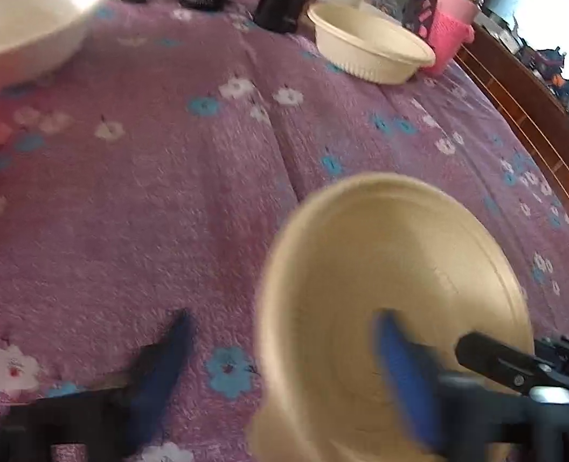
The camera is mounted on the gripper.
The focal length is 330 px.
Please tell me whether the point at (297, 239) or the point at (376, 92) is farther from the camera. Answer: Probably the point at (376, 92).
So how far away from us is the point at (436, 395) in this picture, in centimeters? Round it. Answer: Close to 7cm.
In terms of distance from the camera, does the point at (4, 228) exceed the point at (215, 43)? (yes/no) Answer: no
